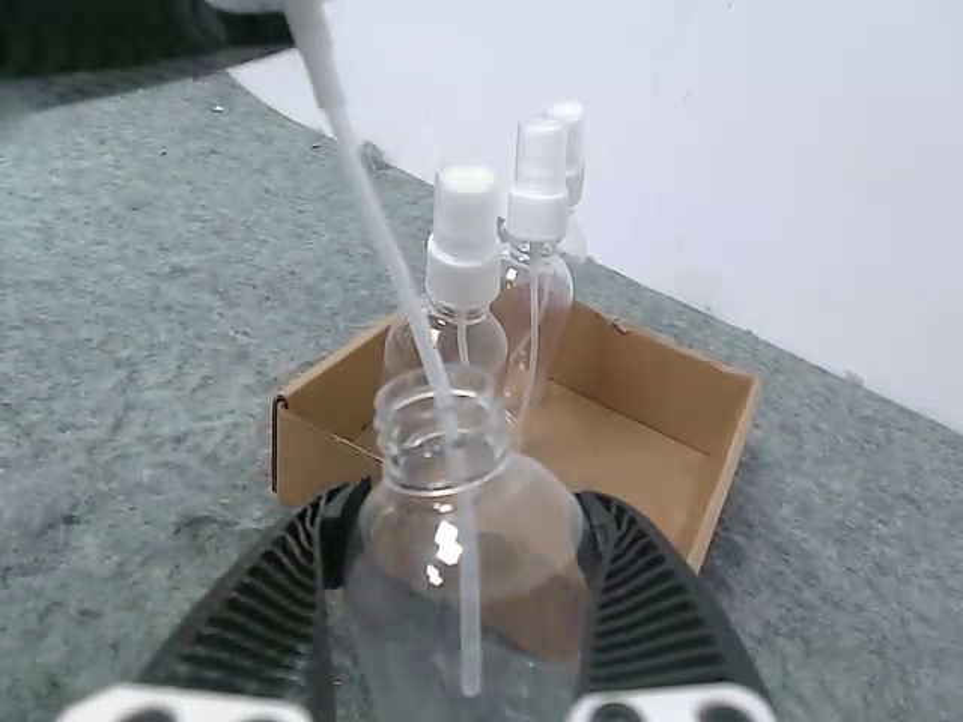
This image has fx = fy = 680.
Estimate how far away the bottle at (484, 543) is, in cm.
11.7
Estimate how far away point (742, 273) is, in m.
0.446
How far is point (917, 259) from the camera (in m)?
0.387
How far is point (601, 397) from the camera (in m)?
0.343
